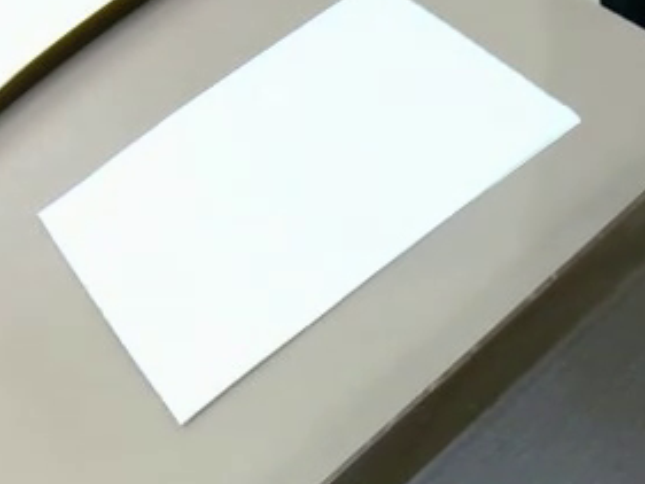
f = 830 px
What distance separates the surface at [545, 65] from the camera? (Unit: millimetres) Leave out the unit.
521
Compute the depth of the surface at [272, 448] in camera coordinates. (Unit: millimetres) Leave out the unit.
417
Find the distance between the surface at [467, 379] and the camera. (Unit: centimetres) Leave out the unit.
38.6
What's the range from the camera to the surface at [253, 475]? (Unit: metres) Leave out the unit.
0.411
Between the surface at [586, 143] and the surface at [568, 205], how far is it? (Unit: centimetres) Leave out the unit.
4.9
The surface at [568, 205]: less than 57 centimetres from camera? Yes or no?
Yes
